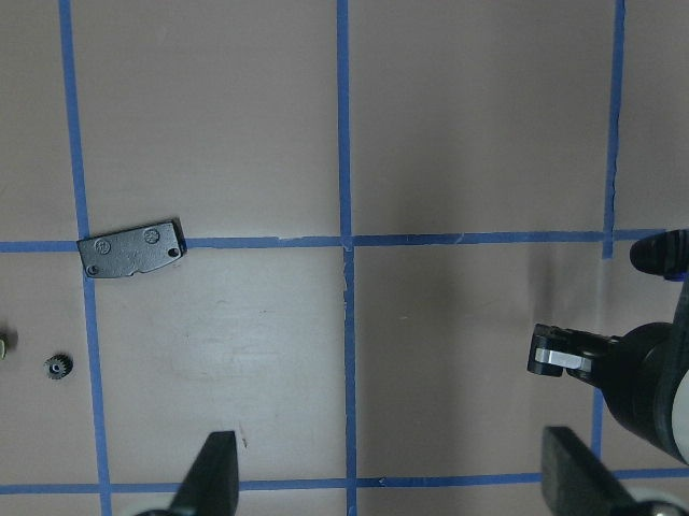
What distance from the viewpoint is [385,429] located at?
48.5cm

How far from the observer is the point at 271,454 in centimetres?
48.6

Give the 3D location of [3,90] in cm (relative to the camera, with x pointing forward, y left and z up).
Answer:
(43.7, 30.2, 14.9)

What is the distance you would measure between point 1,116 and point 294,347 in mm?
333

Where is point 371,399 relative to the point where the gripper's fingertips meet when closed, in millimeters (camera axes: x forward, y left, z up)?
(320, -11, -77)

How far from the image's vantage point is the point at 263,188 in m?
0.452

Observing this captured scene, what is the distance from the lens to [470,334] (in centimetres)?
47.4

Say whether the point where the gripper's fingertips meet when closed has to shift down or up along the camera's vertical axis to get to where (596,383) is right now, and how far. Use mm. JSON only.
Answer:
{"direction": "down", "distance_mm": 22}

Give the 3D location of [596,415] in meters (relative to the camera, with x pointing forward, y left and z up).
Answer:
(0.487, -0.244, -0.152)

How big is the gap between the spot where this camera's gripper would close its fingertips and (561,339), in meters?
0.237

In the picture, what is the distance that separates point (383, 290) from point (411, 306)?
1.21 inches

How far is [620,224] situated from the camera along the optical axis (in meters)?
0.462

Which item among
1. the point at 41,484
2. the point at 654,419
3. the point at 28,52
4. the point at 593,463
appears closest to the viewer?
the point at 593,463

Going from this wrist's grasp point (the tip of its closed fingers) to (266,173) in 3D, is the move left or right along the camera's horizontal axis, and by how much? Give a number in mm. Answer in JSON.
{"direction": "left", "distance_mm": 85}

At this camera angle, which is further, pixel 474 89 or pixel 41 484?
pixel 41 484

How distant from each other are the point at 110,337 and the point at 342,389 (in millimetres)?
224

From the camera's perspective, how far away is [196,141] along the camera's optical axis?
17.55 inches

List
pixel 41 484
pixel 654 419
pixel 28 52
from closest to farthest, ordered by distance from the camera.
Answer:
pixel 654 419
pixel 28 52
pixel 41 484

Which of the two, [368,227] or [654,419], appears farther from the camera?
[368,227]

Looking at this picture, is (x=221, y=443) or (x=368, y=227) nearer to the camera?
(x=221, y=443)

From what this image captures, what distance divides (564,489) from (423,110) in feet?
1.217

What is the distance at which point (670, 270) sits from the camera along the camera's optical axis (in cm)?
28.0

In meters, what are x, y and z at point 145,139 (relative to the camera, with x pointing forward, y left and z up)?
(0.445, 0.179, 0.108)

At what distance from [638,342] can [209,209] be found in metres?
0.351

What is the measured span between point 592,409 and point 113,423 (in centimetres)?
46.4

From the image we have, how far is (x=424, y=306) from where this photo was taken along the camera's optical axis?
469mm

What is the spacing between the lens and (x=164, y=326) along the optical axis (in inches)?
18.41
